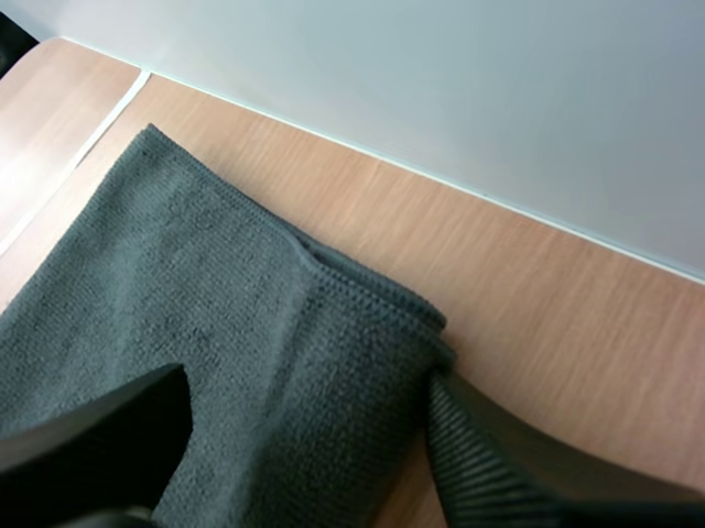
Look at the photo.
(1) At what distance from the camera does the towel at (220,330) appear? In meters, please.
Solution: 0.148
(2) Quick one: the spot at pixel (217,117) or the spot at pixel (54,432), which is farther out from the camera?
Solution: spot at pixel (217,117)
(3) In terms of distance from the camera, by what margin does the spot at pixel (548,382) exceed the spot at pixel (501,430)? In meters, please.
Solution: 0.036
